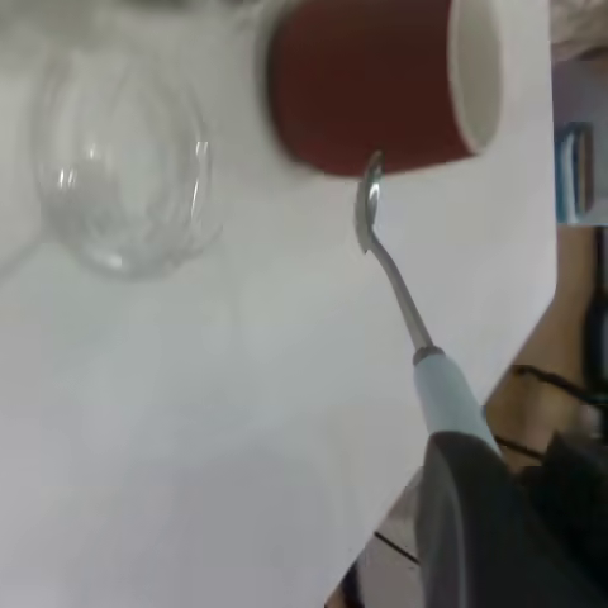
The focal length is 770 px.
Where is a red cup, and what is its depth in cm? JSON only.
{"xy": [395, 76], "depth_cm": 32.0}
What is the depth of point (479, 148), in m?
0.342
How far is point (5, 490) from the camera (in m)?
0.251
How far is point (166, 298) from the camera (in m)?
0.310
